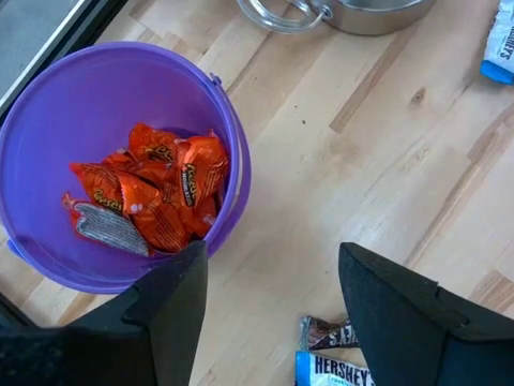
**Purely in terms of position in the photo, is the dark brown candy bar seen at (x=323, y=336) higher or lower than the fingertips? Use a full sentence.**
The dark brown candy bar seen at (x=323, y=336) is lower in the photo.

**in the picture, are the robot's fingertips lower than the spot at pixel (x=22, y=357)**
No.

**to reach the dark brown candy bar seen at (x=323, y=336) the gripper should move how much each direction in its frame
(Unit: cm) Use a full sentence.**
To touch the dark brown candy bar seen at (x=323, y=336), the robot must shift its gripper 5.3 centimeters to the right, 14.1 centimeters down and 12.2 centimeters forward.

